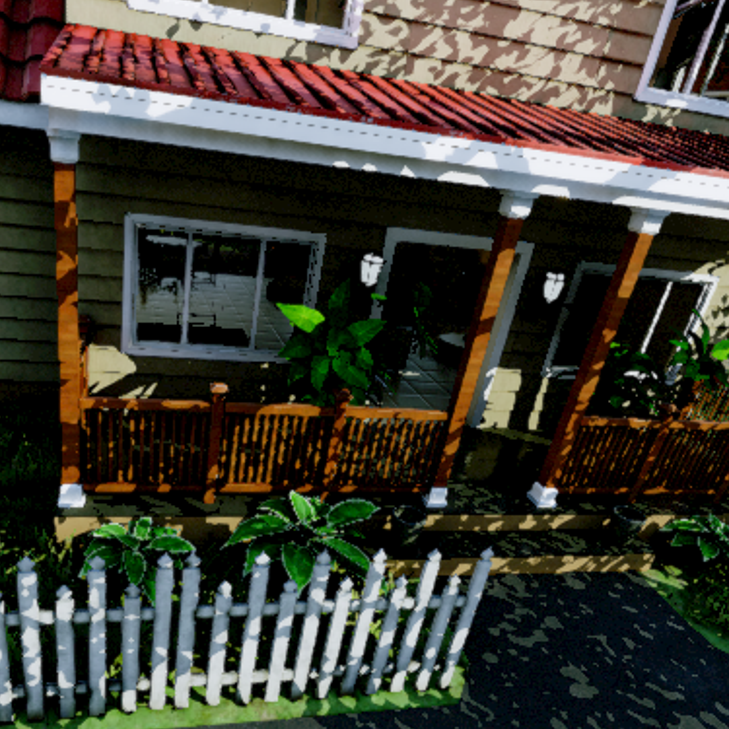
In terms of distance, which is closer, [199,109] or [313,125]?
[199,109]

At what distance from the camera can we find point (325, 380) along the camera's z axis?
18.1 ft

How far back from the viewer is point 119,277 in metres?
6.05

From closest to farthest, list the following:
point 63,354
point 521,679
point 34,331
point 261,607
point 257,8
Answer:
point 261,607, point 63,354, point 521,679, point 34,331, point 257,8

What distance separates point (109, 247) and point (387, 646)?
4423mm

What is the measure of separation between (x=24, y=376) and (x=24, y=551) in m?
3.01

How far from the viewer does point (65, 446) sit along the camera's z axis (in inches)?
180

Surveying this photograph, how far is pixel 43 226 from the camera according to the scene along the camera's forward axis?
6455mm

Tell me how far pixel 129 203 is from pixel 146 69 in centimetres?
179

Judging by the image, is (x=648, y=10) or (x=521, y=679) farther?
(x=648, y=10)

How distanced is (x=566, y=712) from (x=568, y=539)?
6.72 feet

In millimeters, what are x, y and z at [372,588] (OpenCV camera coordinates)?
(39, 1422, 3811)

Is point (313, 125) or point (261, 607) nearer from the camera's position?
point (261, 607)

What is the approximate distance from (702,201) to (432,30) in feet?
9.22

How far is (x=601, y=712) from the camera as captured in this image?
4.51 meters

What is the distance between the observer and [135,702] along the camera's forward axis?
3.50 m

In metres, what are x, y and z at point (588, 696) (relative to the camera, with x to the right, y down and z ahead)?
(1.65, 2.50, 4.62)

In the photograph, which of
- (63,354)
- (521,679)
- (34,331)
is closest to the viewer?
(63,354)

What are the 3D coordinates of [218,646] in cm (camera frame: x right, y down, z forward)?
(-91, 176, 358)

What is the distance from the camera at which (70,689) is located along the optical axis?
11.0ft

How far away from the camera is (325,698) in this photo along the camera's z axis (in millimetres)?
4023

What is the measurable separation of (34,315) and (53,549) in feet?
10.5

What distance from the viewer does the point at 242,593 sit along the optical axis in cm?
477
